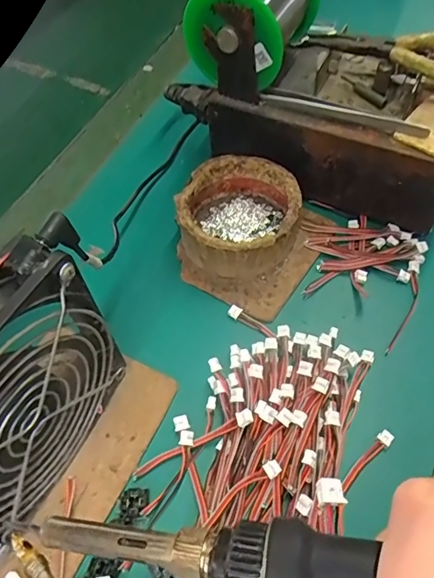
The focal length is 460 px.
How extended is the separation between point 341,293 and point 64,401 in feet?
0.633

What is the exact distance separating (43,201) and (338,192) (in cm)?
23.3

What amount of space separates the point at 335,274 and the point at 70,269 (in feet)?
0.643

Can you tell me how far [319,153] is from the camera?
321 millimetres

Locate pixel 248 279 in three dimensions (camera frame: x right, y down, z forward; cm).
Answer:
(2.2, -0.7, 32.0)

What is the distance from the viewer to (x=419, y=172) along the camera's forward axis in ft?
0.968

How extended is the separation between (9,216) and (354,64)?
285 millimetres

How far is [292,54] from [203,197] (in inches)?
5.03

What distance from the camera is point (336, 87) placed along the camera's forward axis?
32.8 cm

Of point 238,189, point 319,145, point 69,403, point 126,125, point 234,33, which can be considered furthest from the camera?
point 126,125

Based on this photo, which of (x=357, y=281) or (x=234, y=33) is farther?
(x=357, y=281)

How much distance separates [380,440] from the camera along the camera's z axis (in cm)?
25.7

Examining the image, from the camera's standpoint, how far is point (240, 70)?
306 mm

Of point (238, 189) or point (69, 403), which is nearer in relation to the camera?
point (69, 403)

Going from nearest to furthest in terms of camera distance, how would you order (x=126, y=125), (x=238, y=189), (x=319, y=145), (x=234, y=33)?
(x=234, y=33)
(x=319, y=145)
(x=238, y=189)
(x=126, y=125)

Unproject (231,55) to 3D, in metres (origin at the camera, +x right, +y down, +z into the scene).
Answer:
(0.010, -0.152, 0.299)

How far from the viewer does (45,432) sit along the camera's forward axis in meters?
0.222

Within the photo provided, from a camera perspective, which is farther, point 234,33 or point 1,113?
point 1,113

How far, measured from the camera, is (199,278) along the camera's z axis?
32.5 cm

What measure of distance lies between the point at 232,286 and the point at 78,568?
18.7cm

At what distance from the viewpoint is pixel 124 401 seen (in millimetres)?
280

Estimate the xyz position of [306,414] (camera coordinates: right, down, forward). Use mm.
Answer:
(50, 70, 253)

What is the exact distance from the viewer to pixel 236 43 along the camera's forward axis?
290mm
